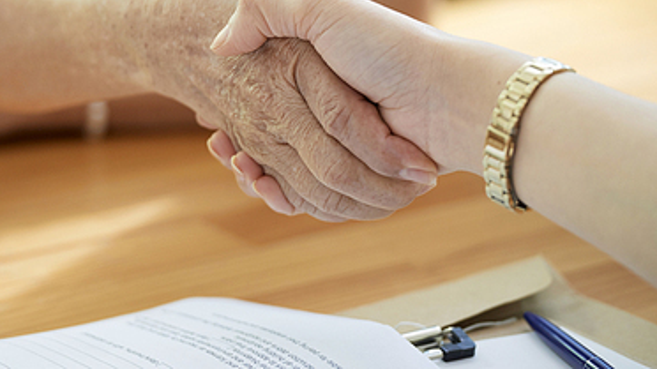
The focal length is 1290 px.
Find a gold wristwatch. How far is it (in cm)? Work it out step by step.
Location: (511, 129)
Edges: (490, 198), (534, 59)
Size in the image = sqrt((534 - 490)^2 + (198 - 59)^2) = 146 px
Actual size: about 6.0 cm
Distance from the camera = focal length * actual size / size in the image = 1290 * 6.0 / 146 = 53.0 cm
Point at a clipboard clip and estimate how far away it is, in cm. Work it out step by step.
Location: (442, 343)
Edges: (403, 336), (475, 348)
Size in the image = sqrt((475 - 403)^2 + (348 - 336)^2) = 73 px
Actual size: about 3.3 cm
Distance from the camera = focal length * actual size / size in the image = 1290 * 3.3 / 73 = 58.3 cm
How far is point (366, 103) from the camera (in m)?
0.587
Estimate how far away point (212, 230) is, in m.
0.713
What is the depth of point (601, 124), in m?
0.504
